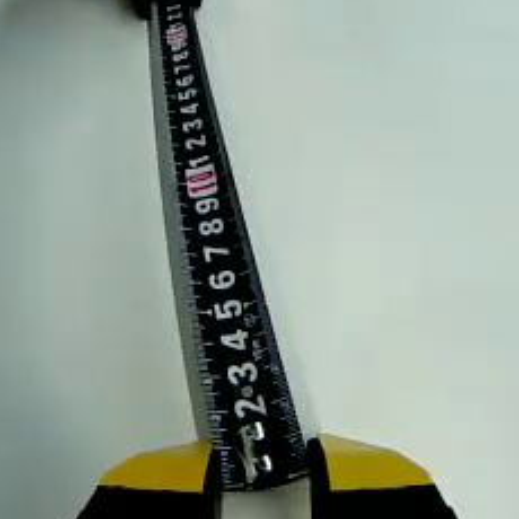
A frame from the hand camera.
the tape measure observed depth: 0.129 m
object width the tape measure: 0.025 m
